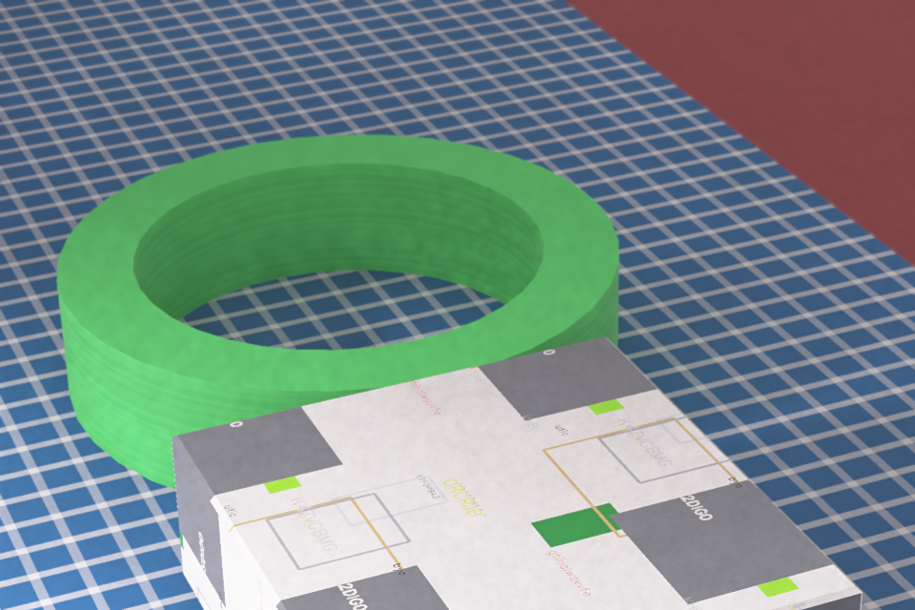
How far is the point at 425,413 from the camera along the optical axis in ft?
1.255

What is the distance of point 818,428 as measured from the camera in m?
0.429

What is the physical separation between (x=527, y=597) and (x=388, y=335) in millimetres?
132

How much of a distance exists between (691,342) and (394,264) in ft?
0.216

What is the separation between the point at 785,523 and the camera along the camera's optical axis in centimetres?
35.3

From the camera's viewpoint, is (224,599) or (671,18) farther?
(671,18)

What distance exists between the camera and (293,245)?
482mm

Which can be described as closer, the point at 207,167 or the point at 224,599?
the point at 224,599

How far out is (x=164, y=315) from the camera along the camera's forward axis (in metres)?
0.421

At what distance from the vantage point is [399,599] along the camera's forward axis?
0.337 m

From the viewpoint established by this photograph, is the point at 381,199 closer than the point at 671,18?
Yes

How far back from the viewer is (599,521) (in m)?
0.354

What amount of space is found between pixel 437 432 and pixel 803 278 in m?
0.128

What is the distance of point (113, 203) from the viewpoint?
0.461 m

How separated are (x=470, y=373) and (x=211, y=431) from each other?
0.045 meters

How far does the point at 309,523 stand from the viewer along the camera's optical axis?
35.5 cm

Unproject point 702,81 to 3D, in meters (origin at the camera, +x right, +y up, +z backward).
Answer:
(0.216, 0.197, -2.104)

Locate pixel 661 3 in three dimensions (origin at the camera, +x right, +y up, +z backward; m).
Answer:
(0.195, 0.287, -2.273)

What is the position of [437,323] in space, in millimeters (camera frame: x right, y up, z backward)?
(-4, -4, -466)

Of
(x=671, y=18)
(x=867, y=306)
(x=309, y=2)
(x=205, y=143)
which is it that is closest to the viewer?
(x=867, y=306)

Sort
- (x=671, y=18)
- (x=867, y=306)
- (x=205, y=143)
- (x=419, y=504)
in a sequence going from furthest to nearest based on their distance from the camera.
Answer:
(x=671, y=18), (x=205, y=143), (x=867, y=306), (x=419, y=504)

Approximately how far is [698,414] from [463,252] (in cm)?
6.7
